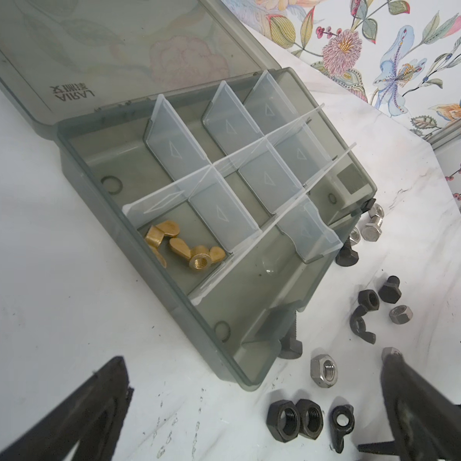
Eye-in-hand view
1. Suppose someone stood far beyond both objects, looking straight back toward the camera. Which would be farther from them, the silver nut at (325, 373) or the silver bolt at (371, 232)?
the silver nut
2. After rotating the image 180 degrees, would the silver bolt at (371, 232) be shown lower than the silver nut at (325, 373)?
yes
